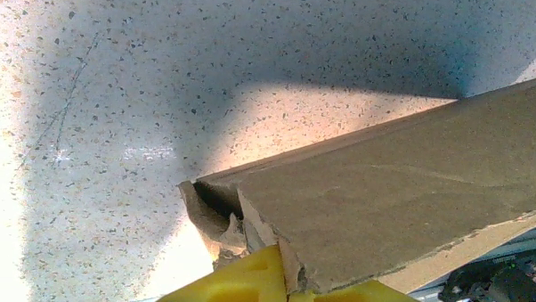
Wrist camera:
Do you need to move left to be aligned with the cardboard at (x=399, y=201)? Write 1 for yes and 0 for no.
0
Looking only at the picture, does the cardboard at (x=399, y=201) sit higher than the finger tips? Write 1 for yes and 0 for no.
1
